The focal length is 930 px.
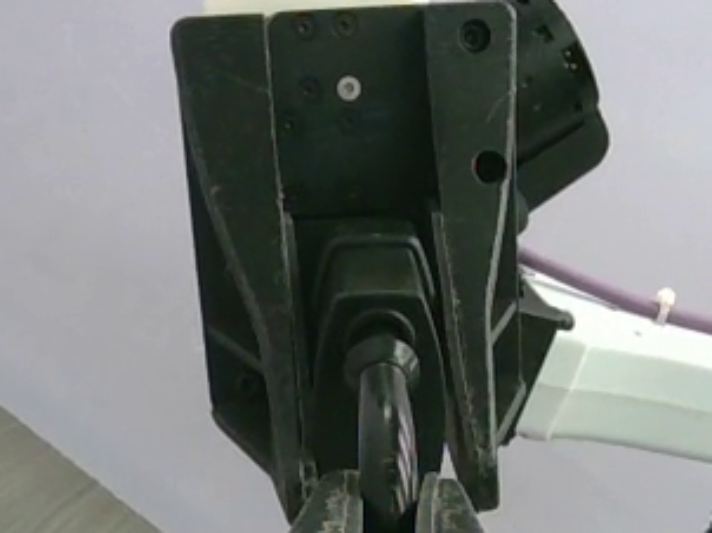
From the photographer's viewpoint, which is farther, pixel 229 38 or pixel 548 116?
pixel 548 116

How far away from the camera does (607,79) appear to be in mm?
731

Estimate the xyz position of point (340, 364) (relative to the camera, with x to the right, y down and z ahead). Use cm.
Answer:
(-0.3, 1.9, 18.0)

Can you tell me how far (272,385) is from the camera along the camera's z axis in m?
0.19

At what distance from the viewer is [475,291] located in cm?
19.9

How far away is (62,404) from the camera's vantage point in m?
0.83

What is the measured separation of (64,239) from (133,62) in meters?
0.16

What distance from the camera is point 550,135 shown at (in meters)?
0.33

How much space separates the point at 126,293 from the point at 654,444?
1.766 feet

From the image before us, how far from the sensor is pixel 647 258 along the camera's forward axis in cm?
74.3

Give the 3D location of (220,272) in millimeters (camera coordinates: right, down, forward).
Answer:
(-32, 2, 221)

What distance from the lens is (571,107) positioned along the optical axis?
1.067 ft

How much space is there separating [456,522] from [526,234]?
0.65 metres

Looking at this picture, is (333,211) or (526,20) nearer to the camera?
(333,211)

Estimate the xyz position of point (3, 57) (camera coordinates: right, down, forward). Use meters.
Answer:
(-0.292, -0.170, 0.807)

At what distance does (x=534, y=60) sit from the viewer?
12.43 inches

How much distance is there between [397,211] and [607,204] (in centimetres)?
54.6

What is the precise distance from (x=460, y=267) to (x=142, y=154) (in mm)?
635

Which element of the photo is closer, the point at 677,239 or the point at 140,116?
the point at 677,239

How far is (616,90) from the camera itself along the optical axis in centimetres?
73.1

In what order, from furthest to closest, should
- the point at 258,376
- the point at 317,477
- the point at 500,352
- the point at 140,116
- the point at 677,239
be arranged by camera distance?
the point at 140,116, the point at 677,239, the point at 500,352, the point at 258,376, the point at 317,477

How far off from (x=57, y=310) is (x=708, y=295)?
1.816ft

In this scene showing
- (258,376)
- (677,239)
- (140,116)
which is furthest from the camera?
(140,116)
